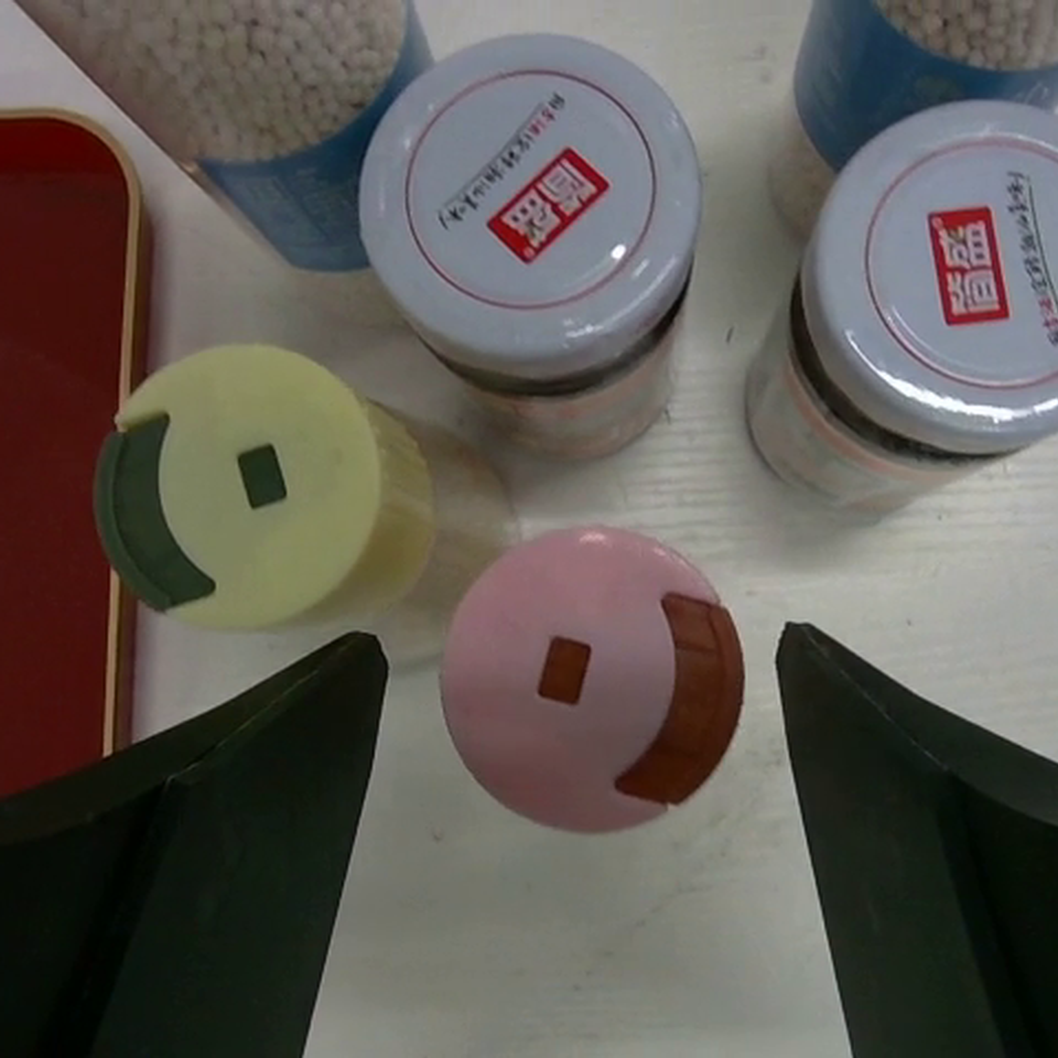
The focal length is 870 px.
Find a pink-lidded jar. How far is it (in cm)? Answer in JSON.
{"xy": [589, 682], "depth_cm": 12.9}
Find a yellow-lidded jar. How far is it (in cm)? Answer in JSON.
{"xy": [252, 490], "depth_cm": 13.4}
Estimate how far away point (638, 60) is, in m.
0.255
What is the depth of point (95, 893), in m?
0.068
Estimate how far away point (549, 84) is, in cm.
15.2
